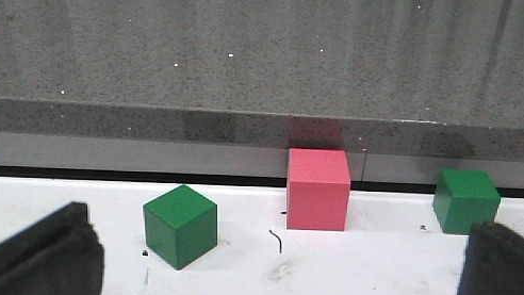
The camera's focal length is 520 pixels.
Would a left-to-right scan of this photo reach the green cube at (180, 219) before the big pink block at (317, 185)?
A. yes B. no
A

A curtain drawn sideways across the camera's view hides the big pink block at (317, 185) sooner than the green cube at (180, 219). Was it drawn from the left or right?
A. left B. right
B

